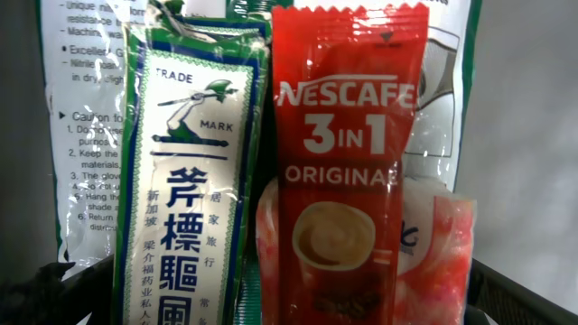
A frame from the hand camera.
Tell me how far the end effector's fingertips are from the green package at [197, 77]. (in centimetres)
Roughly 6.4 centimetres.
